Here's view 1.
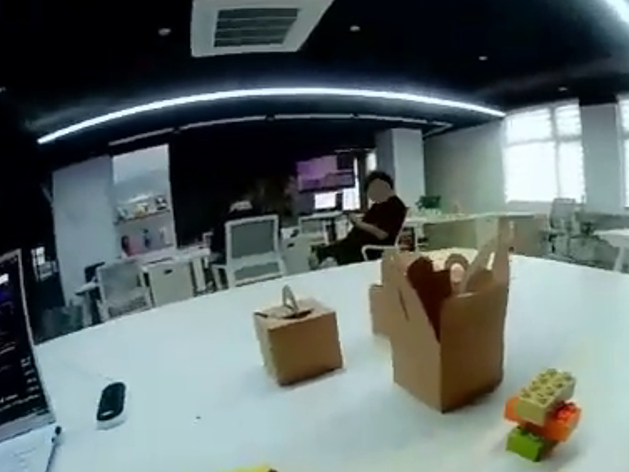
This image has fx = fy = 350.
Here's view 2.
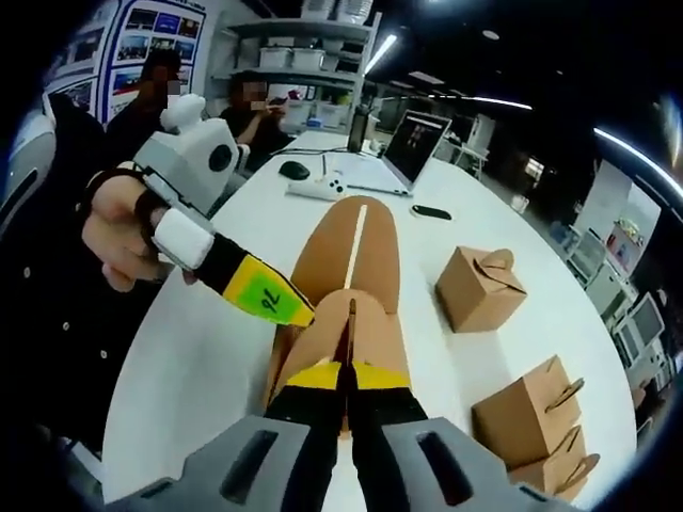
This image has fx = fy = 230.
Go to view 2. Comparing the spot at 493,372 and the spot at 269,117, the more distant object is the spot at 269,117.
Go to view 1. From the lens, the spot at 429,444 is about 0.26 m away.
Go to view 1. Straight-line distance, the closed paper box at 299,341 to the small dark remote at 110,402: 0.31 m.
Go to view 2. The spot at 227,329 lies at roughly 0.22 m from the camera.
